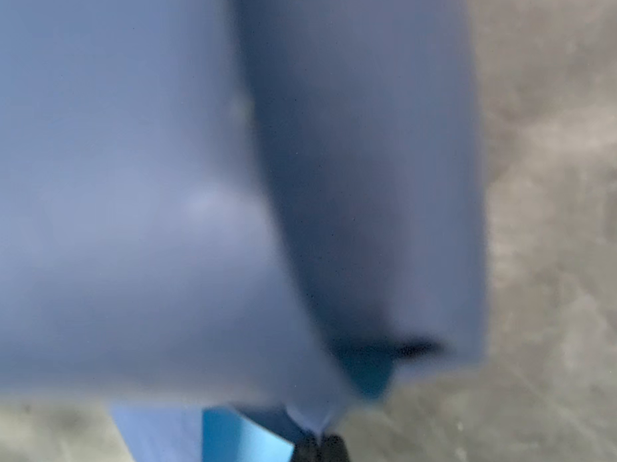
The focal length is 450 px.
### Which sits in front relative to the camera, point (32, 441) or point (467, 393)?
Point (467, 393)

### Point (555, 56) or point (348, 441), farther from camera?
Point (348, 441)

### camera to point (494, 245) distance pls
9.7 cm

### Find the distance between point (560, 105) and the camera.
9.0 cm

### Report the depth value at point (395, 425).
10.8 cm

